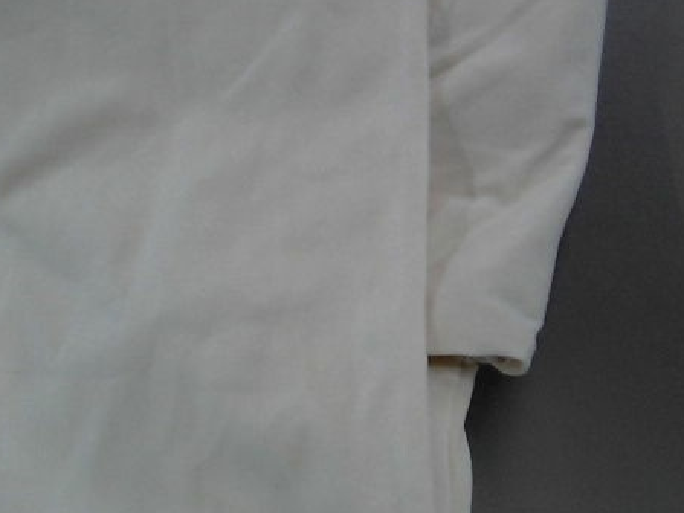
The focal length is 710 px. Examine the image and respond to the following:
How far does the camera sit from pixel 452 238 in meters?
0.197

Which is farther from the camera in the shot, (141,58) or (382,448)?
(141,58)

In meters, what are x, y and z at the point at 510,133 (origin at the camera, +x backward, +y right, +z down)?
(-0.203, 0.049, -0.035)

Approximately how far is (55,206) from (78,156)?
0.059ft

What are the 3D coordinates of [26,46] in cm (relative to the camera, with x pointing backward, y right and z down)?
(-24.5, -10.5, -7.0)

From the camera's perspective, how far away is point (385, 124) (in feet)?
0.709

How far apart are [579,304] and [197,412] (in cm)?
12.1

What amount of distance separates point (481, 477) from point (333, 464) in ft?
0.173

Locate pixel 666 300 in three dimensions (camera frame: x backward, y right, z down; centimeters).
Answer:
(-21.0, 9.9, 1.3)

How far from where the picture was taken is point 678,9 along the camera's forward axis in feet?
0.681

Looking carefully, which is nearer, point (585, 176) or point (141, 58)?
point (585, 176)

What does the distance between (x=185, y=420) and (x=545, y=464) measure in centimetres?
11.2

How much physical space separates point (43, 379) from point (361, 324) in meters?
0.105

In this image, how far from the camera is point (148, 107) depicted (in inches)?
9.24

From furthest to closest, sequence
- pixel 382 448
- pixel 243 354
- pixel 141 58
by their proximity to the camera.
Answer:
pixel 141 58, pixel 243 354, pixel 382 448

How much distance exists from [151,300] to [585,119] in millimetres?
138

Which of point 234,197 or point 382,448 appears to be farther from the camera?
point 234,197

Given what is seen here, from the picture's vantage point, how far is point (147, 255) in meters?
0.223

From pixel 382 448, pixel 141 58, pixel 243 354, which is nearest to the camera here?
pixel 382 448

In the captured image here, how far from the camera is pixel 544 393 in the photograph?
214 millimetres

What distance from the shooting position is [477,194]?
20.1cm

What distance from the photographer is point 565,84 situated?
201mm

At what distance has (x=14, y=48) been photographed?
0.246 m
